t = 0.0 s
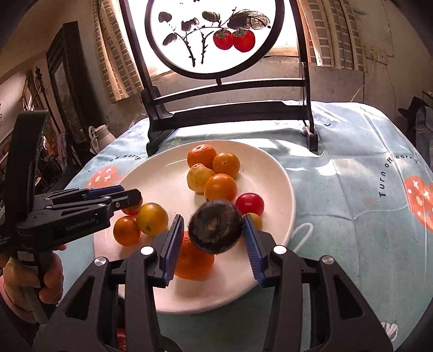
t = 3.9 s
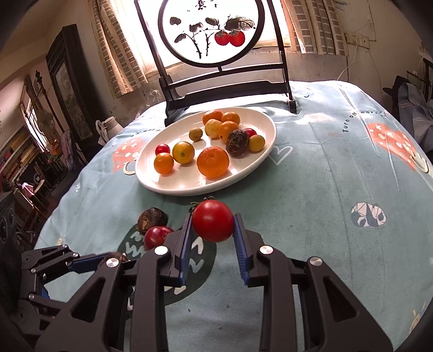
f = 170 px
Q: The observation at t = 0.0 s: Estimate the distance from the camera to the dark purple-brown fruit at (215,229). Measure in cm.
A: 10.6 cm.
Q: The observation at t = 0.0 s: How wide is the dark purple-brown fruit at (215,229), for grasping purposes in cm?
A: 3.9 cm.
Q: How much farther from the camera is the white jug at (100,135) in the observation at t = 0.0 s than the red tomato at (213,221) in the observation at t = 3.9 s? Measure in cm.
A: 69.2 cm.
